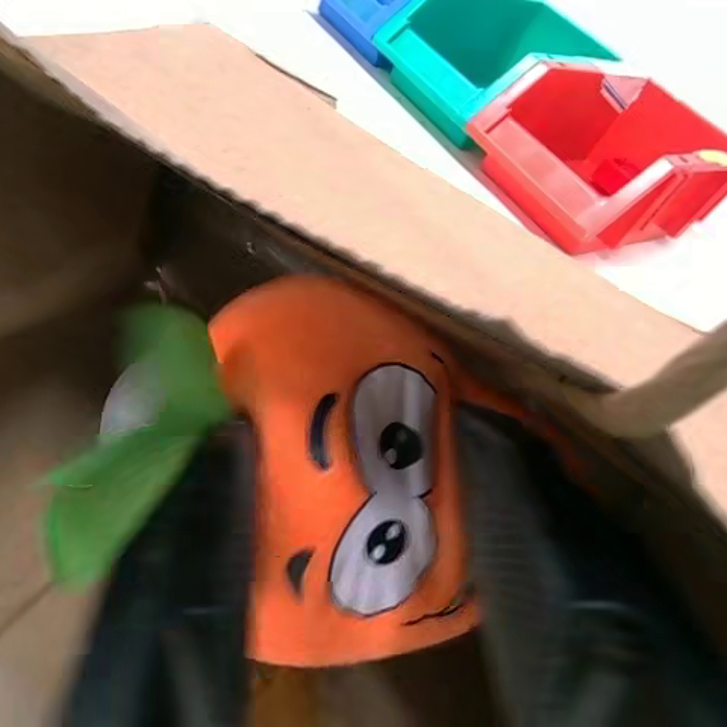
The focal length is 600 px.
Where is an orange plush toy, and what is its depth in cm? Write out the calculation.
Position in the image: (350, 470)
Endpoints: (352, 290), (396, 654)
Apparent size = √((396 − 352)² + (654 − 290)²) = 367 px
Actual size ≈ 6.3 cm
Distance from the camera = focal length × actual size ÷ apparent size = 600 × 6.3 ÷ 367 = 10.3 cm
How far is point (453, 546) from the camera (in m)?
0.102
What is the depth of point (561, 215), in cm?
36.7
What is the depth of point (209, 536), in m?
0.070
